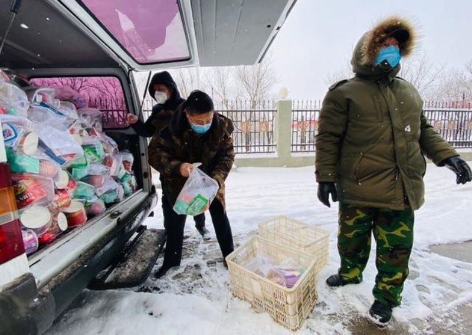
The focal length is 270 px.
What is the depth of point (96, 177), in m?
2.28
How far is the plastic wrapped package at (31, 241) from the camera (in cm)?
144.7
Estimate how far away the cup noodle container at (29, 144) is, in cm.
146.8
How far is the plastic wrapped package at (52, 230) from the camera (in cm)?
171.8
